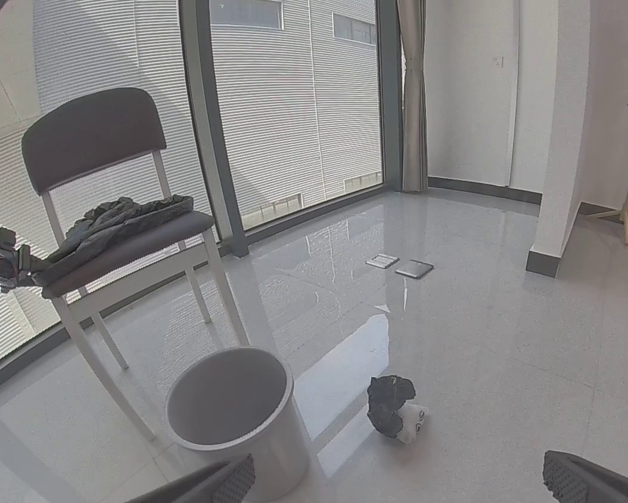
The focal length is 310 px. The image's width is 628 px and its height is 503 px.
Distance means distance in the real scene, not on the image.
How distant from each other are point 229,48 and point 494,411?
1.937 metres

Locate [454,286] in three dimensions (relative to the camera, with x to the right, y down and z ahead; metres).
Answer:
(0.530, 0.122, 1.080)

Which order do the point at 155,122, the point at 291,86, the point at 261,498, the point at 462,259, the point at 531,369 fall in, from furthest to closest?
the point at 291,86
the point at 462,259
the point at 155,122
the point at 531,369
the point at 261,498

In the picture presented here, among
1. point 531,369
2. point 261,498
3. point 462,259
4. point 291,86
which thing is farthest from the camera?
point 291,86

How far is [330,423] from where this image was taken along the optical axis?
639 millimetres

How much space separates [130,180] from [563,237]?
1885 millimetres

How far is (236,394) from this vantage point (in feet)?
1.965

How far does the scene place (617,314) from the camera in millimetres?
725

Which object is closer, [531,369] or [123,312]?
[531,369]

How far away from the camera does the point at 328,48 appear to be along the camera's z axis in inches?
76.39

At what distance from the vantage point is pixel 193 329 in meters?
1.101

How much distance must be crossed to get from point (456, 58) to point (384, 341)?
2.316 meters

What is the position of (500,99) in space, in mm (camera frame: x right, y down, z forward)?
(1302, -1196, 1932)

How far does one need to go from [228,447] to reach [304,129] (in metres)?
1.906

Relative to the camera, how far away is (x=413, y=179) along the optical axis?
2369 mm

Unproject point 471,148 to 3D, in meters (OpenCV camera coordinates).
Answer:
(1.207, -0.864, 2.223)

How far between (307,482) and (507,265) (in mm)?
1161

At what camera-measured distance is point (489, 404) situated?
57.9cm

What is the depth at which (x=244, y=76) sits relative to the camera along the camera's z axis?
5.367 feet

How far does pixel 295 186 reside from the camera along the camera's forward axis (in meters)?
2.012

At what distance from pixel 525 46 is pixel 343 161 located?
61.58 inches

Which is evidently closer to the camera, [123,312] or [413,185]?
[123,312]

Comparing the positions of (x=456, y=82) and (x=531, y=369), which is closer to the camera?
(x=531, y=369)
